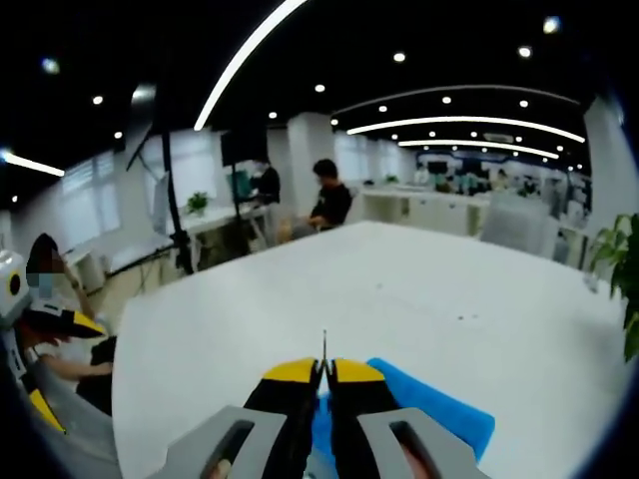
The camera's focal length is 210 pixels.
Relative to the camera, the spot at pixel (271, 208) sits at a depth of 2.21 m.
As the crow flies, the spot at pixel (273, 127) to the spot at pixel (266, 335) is 4.53 m.
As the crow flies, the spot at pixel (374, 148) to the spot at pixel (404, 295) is 5.38 m.
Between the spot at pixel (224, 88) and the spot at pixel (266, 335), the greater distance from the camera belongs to the spot at pixel (224, 88).
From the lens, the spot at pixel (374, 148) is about 4.85 m away.
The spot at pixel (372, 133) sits 4.73 m from the camera.
